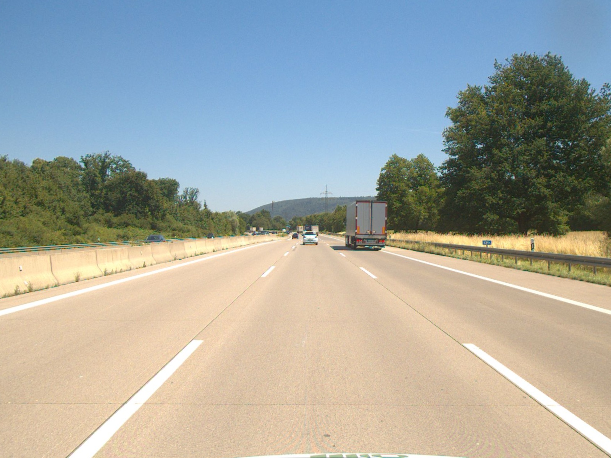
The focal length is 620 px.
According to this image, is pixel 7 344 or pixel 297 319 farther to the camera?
pixel 297 319

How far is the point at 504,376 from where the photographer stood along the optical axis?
21.4 feet

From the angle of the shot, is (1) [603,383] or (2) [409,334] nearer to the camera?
(1) [603,383]

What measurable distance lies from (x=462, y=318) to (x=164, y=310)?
551 centimetres

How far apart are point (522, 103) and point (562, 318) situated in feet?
199

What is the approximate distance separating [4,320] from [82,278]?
7.99 metres

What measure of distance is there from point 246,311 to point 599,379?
674 cm

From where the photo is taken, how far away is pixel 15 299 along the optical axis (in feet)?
44.2

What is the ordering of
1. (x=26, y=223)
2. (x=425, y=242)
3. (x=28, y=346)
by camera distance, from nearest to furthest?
1. (x=28, y=346)
2. (x=425, y=242)
3. (x=26, y=223)

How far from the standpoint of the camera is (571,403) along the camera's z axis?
18.2 feet

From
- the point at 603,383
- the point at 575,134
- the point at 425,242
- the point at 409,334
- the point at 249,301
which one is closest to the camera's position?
the point at 603,383

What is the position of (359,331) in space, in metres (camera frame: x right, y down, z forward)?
(0.83, 1.49, 9.41)

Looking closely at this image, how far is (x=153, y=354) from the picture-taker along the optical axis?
7.59 m

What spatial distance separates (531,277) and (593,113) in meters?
45.4

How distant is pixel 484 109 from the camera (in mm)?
70355

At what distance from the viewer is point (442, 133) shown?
6778 centimetres

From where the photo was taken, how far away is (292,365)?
22.9 feet

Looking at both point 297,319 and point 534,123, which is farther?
point 534,123

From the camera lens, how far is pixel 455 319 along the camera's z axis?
10812mm

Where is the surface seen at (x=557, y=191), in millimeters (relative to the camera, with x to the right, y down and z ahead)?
(24396, -3444, 58941)

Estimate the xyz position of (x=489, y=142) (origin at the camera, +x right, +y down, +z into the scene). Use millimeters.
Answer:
(19319, -8681, 64070)

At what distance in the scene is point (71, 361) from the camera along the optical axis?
23.9 feet

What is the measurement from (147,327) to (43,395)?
13.5 feet
